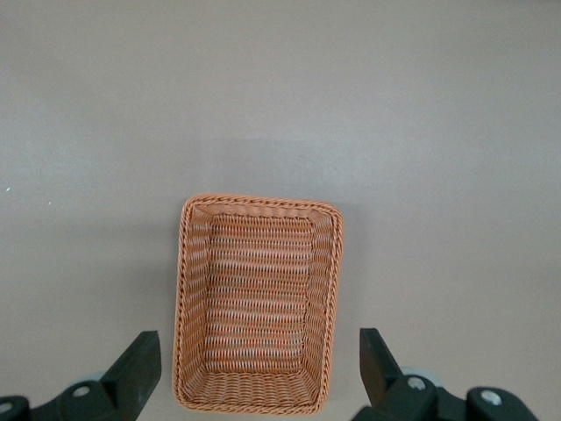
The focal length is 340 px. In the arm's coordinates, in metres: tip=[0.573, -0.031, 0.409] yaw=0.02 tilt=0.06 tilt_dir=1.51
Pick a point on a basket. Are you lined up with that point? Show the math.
Basket: at (259, 258)
Going straight down, the gripper lands at: (272, 233)
Error right in the image ≈ -0.023 m
Error up in the image ≈ -0.042 m
Image right, in the arm's axes = (cos(yaw), sin(yaw)) = (cos(0.02), sin(0.02)) = (1.000, 0.020)
Image up, in the arm's axes = (-sin(yaw), cos(yaw)) = (-0.020, 1.000)
Move = error right × image right + error up × image up = -0.023 × (1.000, 0.020) + (-0.042) × (-0.020, 1.000) = (-0.022, -0.042) m
New position = tip + move = (0.573, -0.031) + (-0.022, -0.042) = (0.551, -0.073) m
Distance to move = √((-0.022)² + (-0.042)²) = 0.047 m
Lined up (within 0.02 m)? 0.047 ≥ 0.02, so no
